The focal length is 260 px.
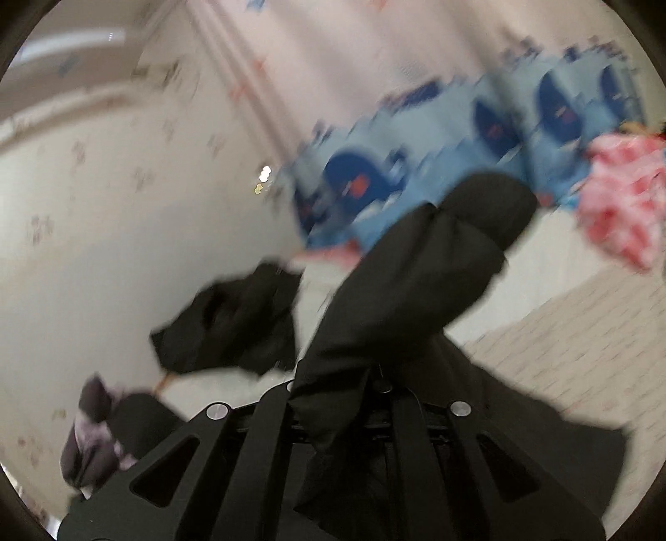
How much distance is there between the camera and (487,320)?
1.447 ft

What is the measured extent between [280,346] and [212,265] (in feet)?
2.111

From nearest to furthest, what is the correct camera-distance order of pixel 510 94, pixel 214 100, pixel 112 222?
pixel 510 94 → pixel 112 222 → pixel 214 100

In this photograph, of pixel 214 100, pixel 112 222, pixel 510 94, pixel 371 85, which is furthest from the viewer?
pixel 214 100

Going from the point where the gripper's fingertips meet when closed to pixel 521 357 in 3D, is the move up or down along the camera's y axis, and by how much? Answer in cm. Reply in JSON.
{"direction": "down", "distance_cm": 10.7}

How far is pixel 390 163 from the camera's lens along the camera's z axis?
2.461 feet

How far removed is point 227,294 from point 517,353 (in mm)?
800

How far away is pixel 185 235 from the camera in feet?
3.474

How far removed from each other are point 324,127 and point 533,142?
2.162 feet

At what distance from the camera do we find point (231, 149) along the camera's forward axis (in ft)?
3.472

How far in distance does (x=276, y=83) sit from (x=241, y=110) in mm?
177

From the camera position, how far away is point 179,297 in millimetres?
950

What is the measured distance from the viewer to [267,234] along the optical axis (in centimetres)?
120.3

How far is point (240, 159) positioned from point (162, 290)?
2.240ft

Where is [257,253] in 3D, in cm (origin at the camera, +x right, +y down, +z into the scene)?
(-37.4, -8.8, 127.9)

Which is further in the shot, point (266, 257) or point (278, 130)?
point (266, 257)

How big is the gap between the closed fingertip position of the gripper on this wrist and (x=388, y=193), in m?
0.746

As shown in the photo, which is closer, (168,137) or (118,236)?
(118,236)

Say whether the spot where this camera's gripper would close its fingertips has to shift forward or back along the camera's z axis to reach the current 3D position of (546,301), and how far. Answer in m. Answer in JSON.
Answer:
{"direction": "forward", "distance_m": 0.233}

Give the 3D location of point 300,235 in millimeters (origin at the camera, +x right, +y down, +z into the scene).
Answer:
(-126, -146, 1048)

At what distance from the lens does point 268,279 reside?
2.775 feet

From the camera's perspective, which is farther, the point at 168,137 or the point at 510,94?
the point at 168,137

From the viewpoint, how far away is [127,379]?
2.155 feet

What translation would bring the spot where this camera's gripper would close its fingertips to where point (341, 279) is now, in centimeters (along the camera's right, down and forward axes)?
(3.5, -0.6, 77.6)

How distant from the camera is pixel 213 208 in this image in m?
1.233

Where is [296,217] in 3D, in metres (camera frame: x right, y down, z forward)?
(-0.137, -0.214, 1.008)

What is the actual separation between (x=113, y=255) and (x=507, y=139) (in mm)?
1477
